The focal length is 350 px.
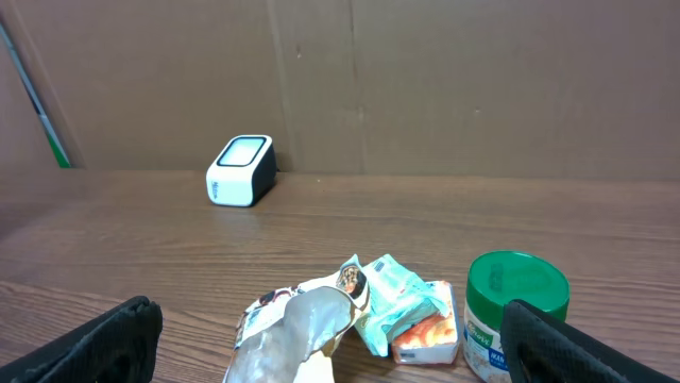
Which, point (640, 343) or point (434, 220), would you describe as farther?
point (434, 220)

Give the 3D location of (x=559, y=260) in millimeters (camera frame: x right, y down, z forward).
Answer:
(246, 77, 378)

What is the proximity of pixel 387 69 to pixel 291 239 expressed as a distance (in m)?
0.319

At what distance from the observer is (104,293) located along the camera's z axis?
0.407 meters

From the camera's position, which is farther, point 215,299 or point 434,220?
point 434,220

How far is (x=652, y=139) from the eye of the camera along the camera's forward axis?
1.635 ft

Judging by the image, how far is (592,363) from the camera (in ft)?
0.208

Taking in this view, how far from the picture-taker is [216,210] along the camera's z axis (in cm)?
57.9

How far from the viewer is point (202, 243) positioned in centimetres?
48.7

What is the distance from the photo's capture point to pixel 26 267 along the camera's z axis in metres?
0.475

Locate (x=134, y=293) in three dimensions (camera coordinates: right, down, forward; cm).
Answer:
(-23.8, 12.1, 40.1)

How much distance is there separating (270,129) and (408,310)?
1.644 ft

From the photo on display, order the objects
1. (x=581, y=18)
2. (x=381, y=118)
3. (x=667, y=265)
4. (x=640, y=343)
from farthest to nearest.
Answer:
(x=381, y=118) > (x=581, y=18) > (x=667, y=265) > (x=640, y=343)

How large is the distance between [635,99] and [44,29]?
3.713 ft

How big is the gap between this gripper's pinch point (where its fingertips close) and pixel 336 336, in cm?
15.4

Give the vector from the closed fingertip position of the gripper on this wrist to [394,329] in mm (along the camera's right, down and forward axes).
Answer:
(45, 74, 174)

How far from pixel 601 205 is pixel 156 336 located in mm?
562

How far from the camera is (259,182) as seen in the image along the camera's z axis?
58.8cm

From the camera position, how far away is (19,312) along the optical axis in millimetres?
392

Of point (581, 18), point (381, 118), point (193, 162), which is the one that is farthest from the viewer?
point (193, 162)

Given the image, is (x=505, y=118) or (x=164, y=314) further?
(x=505, y=118)

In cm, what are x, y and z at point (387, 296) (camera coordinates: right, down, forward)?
(4.4, 9.3, 30.1)

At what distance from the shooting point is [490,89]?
0.536 m

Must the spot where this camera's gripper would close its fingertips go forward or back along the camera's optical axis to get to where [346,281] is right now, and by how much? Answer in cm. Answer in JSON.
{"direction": "forward", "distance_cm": 21.2}

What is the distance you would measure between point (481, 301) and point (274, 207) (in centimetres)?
38.9

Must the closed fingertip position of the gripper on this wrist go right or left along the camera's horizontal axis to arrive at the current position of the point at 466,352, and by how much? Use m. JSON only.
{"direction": "right", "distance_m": 0.103}

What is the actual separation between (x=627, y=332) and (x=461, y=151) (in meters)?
0.354
